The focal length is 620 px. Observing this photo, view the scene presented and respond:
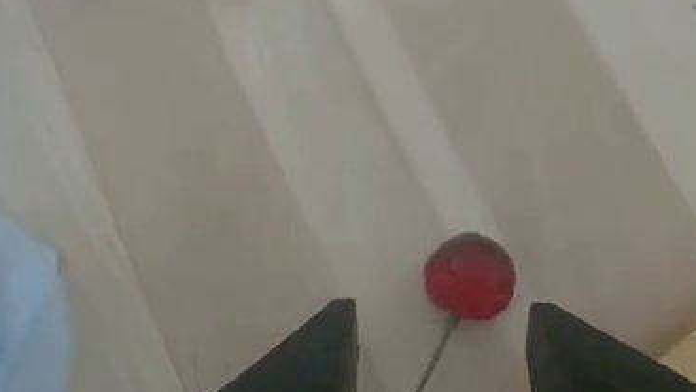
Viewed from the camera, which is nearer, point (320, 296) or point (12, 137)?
point (320, 296)

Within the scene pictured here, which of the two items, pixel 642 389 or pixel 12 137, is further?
pixel 12 137

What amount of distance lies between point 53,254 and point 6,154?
0.035m

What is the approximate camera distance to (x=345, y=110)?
7.01 inches

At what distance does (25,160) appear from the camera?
18.6 centimetres

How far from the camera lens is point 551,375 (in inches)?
3.55

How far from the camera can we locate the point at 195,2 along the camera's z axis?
0.193 meters

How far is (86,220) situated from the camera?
0.179 m

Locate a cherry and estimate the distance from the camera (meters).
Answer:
(468, 277), 0.148 meters

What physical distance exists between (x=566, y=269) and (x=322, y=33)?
0.320 ft

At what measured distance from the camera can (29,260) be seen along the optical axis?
0.178m

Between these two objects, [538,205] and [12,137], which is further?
[12,137]

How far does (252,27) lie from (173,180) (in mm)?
51

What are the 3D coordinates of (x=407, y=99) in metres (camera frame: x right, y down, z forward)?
(0.017, -0.027, 0.177)

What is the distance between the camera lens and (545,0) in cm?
17.9

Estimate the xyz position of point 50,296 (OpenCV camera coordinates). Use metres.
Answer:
(-0.083, 0.028, 0.175)

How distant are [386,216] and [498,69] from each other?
0.054 metres

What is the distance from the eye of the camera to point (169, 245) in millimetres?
174
